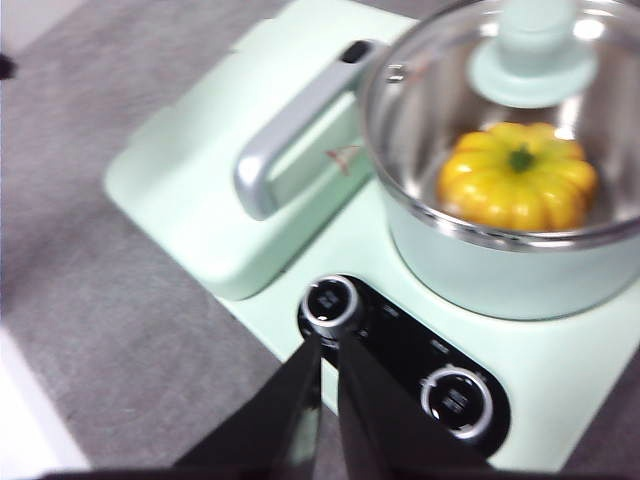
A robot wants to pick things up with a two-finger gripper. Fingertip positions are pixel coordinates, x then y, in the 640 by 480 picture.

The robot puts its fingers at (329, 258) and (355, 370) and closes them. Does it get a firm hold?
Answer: Yes

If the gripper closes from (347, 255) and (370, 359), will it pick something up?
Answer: No

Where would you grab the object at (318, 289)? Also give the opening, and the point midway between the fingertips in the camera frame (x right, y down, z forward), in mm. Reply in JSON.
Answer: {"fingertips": [[304, 280], [369, 349]], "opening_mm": 62, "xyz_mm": [4, 45, 271]}

